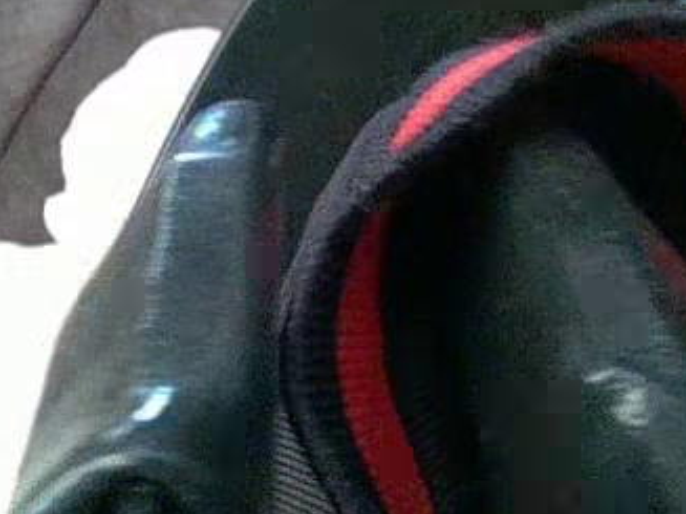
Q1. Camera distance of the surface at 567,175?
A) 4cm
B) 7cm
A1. B) 7cm

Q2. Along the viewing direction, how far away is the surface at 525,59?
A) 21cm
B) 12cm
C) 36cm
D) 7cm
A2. D) 7cm

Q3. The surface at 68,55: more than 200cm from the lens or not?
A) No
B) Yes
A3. A) No

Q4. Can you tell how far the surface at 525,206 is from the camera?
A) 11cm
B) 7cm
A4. B) 7cm

